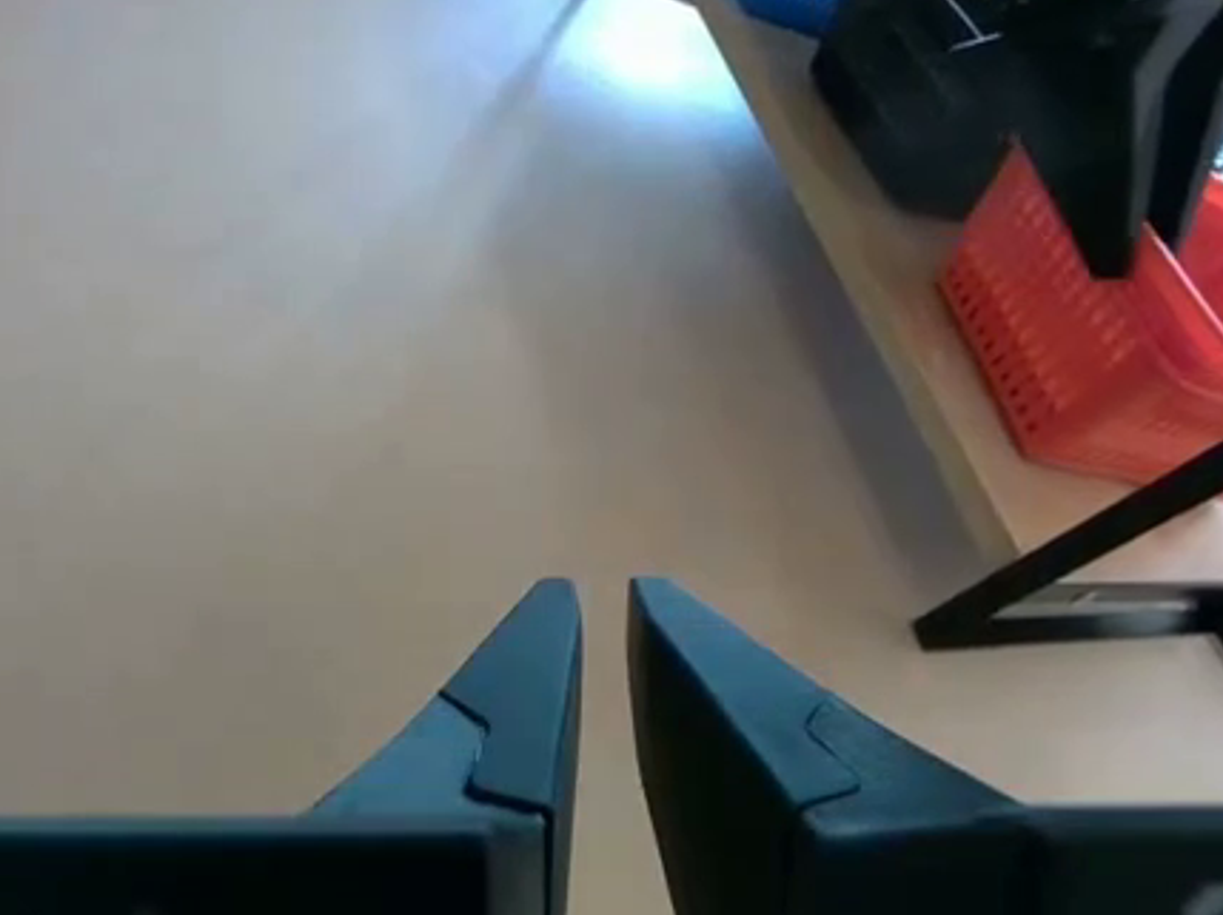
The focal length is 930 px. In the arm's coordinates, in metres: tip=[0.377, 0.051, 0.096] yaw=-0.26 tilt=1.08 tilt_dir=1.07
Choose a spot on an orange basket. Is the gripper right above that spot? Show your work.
Orange basket: at (1141, 363)
Spot straight below the gripper: (376, 873)
Gap right in the picture ≈ 0.178 m
Gap up in the picture ≈ 0.135 m
Picture right, in the arm's axes = (cos(yaw), sin(yaw)) = (cos(-0.26), sin(-0.26)) = (0.966, -0.257)
Picture up, in the arm's axes = (-sin(yaw), cos(yaw)) = (0.257, 0.966)
Move = gap right × picture right + gap up × picture up = 0.178 × (0.966, -0.257) + 0.135 × (0.257, 0.966) = (0.207, 0.085) m
Target = tip + move = (0.377, 0.051) + (0.207, 0.085) = (0.584, 0.136) m
Distance to move = √(0.207² + 0.085²) = 0.224 m
Lined up (within 0.02 m)? 0.224 ≥ 0.02, so no
